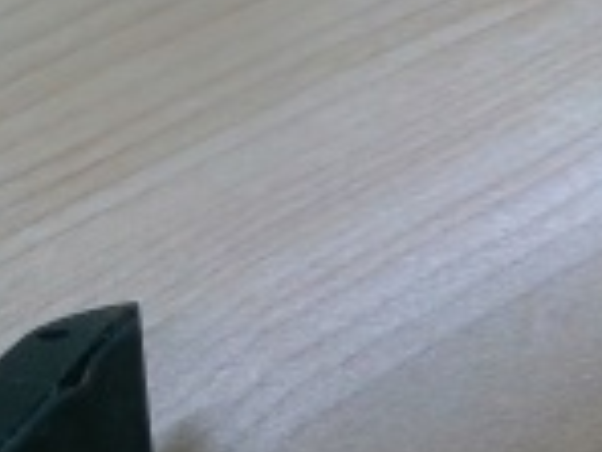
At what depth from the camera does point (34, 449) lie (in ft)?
0.23

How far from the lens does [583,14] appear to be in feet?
0.45

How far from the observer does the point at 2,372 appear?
3.04 inches

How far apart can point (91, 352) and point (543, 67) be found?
0.272 feet

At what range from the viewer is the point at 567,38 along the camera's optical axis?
5.30 inches

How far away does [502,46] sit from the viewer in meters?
0.14

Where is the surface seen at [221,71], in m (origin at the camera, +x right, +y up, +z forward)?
(-0.011, 0.023, 0.136)

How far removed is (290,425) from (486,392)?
0.02 metres

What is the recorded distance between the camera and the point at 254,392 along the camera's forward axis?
0.355 ft

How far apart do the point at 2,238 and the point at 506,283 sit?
0.222 feet

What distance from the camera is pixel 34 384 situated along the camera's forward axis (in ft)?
0.24

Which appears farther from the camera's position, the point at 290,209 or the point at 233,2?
the point at 233,2

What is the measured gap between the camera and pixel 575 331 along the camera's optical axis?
10.9 centimetres

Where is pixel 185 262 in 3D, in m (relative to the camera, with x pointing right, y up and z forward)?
(-0.015, -0.005, 0.119)

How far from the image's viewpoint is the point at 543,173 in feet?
0.40

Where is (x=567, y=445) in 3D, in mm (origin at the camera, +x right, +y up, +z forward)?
(32, -26, 101)

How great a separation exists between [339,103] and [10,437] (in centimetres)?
7.8

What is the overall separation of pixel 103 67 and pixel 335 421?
67mm

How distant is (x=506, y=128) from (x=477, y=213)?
0.01 meters
